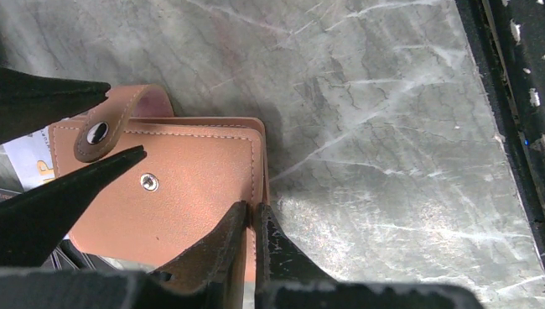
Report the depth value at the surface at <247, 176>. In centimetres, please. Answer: Looks like 14.5cm.
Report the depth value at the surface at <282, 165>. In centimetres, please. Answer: Looks like 15.5cm.
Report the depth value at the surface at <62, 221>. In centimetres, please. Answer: Looks like 10.1cm.
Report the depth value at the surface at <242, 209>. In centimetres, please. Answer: Looks like 13.1cm.
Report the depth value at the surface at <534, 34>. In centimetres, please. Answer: Looks like 11.2cm.
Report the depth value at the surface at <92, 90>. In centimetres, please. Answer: Looks like 12.7cm.
